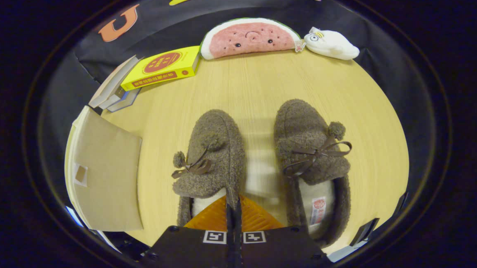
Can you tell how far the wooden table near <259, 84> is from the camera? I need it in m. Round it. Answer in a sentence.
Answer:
Along the camera's viewing axis, the wooden table near <259, 84> is 0.27m out.
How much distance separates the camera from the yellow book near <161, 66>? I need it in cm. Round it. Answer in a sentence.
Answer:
The camera sees the yellow book near <161, 66> at a depth of 29cm.
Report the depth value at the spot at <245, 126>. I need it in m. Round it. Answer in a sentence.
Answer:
The spot at <245, 126> lies at roughly 0.23m from the camera.
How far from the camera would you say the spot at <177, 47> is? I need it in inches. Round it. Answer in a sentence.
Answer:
The spot at <177, 47> appears at a camera distance of 19in.
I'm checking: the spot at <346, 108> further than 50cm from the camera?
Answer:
No.
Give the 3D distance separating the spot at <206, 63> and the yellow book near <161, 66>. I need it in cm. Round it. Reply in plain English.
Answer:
Straight-line distance, the spot at <206, 63> to the yellow book near <161, 66>: 14cm.
